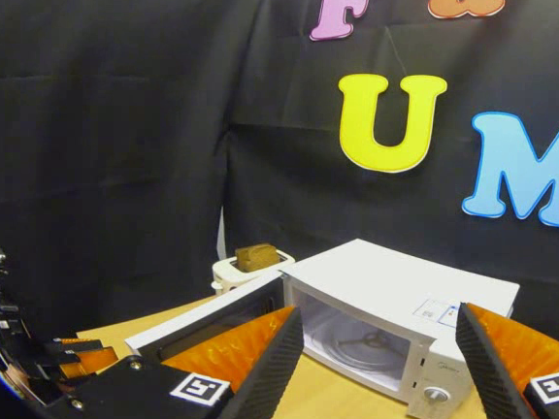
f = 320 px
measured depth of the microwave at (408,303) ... 17.3 in
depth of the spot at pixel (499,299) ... 15.6 in
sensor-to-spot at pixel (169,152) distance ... 45.3 in
